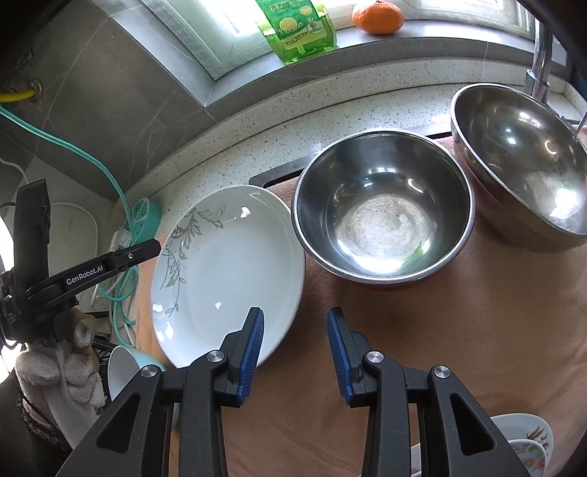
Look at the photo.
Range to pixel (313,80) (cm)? Around 25.3 cm
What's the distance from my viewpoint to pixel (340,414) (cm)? Around 13.5 cm
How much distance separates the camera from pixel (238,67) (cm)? Around 29.7 cm
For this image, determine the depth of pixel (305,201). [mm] Around 143 mm
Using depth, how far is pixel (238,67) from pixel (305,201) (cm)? Around 35.8 cm
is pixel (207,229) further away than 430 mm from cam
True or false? False
